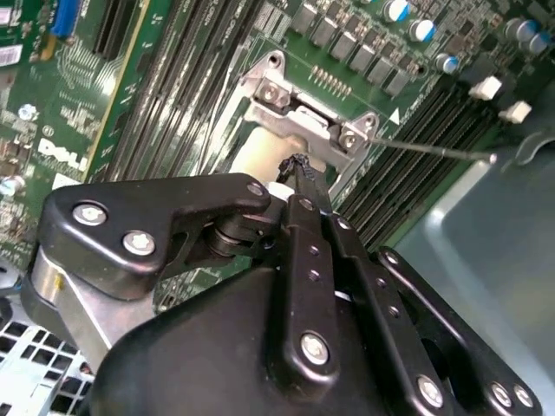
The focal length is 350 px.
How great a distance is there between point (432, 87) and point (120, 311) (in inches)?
6.45

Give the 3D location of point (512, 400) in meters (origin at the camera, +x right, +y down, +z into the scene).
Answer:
(0.057, 0.048, 0.083)

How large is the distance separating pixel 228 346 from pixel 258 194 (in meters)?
0.06

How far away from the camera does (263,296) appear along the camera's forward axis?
8.1 cm

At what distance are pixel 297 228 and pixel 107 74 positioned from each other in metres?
0.12

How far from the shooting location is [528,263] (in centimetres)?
14.0

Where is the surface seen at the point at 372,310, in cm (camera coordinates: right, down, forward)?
(2.4, 2.6, 8.5)

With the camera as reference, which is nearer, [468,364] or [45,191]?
[468,364]

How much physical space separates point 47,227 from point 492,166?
0.645 ft

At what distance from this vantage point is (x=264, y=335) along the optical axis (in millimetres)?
70

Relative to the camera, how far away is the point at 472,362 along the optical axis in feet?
0.30

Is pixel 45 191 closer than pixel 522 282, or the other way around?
pixel 522 282

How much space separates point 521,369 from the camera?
0.12 metres

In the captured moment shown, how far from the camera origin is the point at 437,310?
0.351 ft

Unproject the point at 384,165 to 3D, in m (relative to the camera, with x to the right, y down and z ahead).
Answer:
(0.058, -0.021, 0.183)

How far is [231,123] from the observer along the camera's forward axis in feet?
0.56

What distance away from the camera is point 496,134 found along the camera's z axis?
17.6 centimetres

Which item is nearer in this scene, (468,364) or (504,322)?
(468,364)

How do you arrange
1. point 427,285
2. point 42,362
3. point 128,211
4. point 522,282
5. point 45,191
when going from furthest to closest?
point 42,362 > point 45,191 > point 522,282 > point 427,285 > point 128,211

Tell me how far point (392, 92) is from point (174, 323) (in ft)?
0.47

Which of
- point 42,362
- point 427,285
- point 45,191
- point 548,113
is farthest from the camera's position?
point 42,362

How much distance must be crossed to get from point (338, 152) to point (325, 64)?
0.04 metres

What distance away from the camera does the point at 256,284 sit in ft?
0.27
